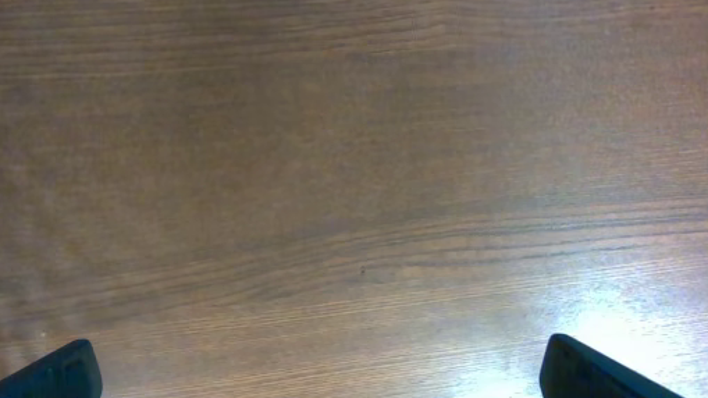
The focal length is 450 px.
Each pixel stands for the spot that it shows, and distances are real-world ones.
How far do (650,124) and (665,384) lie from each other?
0.215m

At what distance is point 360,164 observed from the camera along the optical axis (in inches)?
13.30

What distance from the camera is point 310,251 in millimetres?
334

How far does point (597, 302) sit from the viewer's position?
0.373 metres

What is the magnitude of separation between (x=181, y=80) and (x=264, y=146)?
7.5cm

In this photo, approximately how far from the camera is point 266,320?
13.02 inches

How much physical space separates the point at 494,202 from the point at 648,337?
0.176 meters

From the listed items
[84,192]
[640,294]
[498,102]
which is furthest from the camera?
[640,294]

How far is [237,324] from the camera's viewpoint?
327mm

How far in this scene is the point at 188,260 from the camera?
1.050ft

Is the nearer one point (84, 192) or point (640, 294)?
point (84, 192)

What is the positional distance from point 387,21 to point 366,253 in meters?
0.173

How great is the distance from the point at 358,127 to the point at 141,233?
17.5cm

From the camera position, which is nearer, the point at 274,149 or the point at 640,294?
the point at 274,149

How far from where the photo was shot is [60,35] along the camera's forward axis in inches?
11.80

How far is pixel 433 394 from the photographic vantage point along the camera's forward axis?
354mm

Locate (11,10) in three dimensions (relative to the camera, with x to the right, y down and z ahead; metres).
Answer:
(-0.235, -0.130, 0.294)

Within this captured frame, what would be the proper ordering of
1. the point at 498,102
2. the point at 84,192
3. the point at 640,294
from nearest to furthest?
the point at 84,192 → the point at 498,102 → the point at 640,294

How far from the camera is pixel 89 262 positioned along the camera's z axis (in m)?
0.309

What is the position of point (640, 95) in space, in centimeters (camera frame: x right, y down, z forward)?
(22.7, -8.2, 37.2)

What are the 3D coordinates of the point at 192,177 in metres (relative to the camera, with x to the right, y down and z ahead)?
(-0.116, -0.015, 0.318)

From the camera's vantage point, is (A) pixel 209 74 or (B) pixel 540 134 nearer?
(A) pixel 209 74

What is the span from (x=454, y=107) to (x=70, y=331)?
326 millimetres
